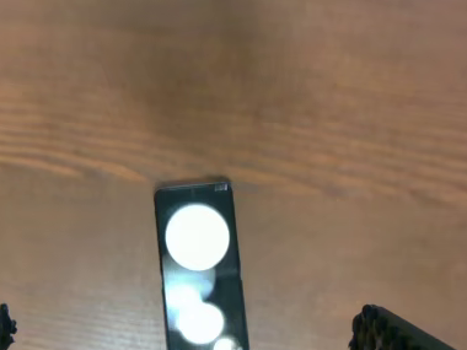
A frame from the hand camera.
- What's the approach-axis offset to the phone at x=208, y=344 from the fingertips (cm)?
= 17.5
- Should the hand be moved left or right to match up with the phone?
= right
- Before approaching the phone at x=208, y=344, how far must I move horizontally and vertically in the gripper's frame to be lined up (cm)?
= 2.2 right, 19.8 down
